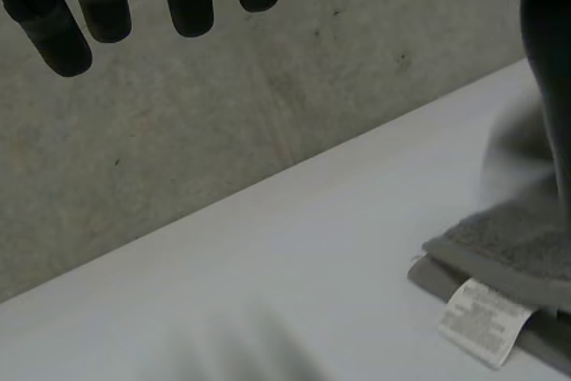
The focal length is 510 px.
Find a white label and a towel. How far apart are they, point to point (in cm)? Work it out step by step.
White label: at (483, 324), depth: about 27.3 cm
Towel: at (506, 259), depth: about 29.3 cm
Gap across the image: about 3.9 cm
Depth gap = 29.3 - 27.3 = 2.0 cm
Distance = sqrt(gap across the image^2 + depth gap^2) = sqrt(3.9^2 + 2.0^2) = 4.4 cm
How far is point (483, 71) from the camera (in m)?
0.773
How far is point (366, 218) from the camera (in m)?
0.449
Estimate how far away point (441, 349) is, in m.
0.271
